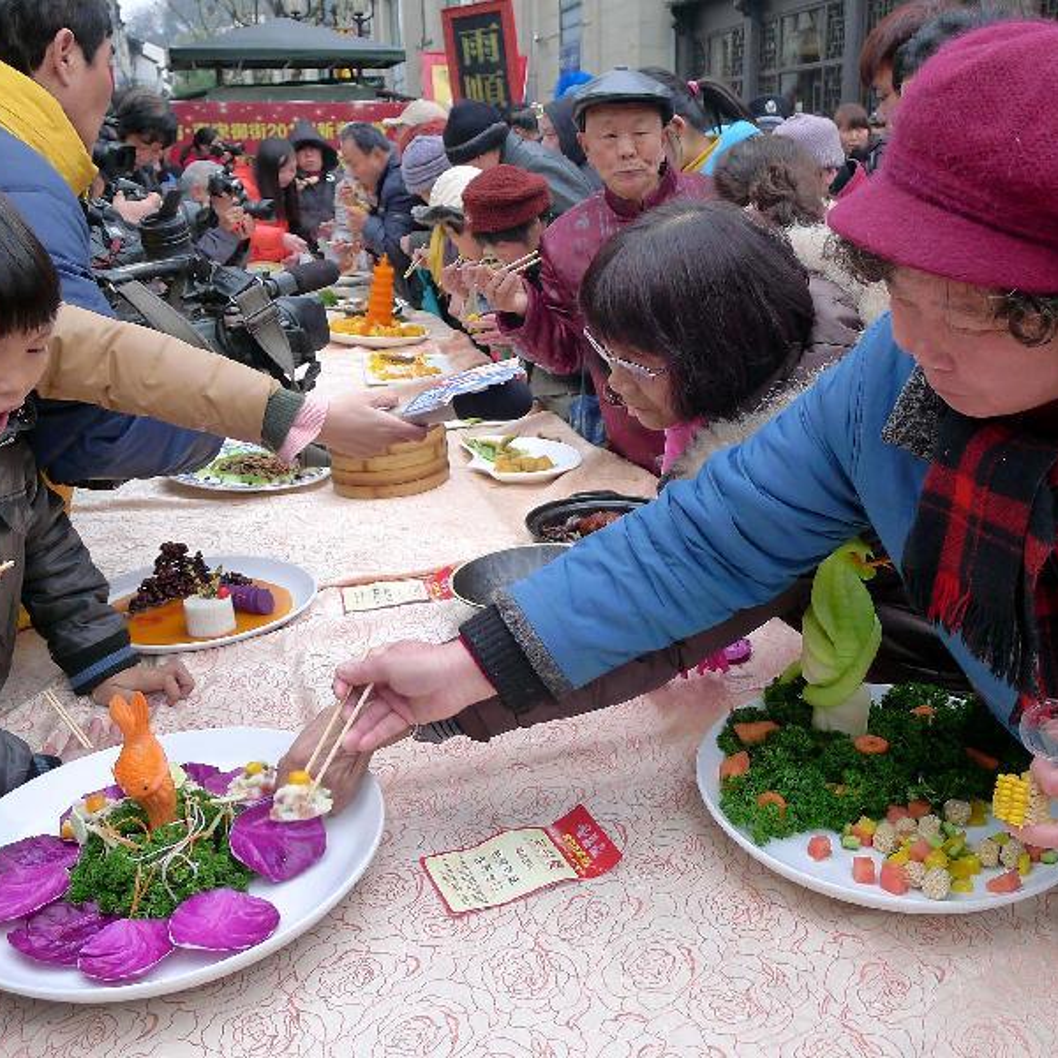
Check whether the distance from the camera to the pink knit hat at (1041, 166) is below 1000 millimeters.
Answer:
yes
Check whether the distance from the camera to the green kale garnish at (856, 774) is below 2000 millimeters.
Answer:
yes
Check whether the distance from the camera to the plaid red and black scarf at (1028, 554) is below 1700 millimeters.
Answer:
yes
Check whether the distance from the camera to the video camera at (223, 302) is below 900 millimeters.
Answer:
no
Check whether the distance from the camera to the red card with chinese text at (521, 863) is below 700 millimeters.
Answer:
no
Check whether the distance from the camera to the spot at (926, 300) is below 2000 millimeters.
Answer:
yes
